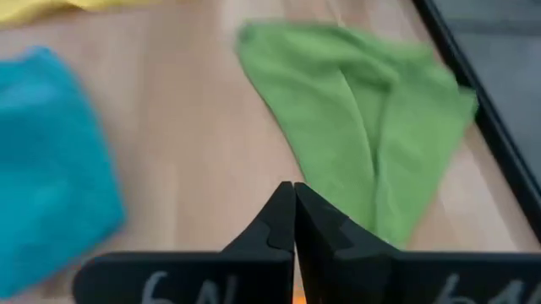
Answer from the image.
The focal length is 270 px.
Is the teal towel near (61, 206) farther than 4.2 inches from the gripper's fingertips by straight-line distance? True or false? Answer: true
Which way must the green towel near (373, 109) move to reach the teal towel near (61, 206), left or right? Answer: left
Depth relative to the camera, the green towel near (373, 109) vs the teal towel near (61, 206): closer or farther? Answer: farther
Which way, up or down in the image, would the green towel near (373, 109) have to slide to end up at the teal towel near (61, 206)? Answer: down
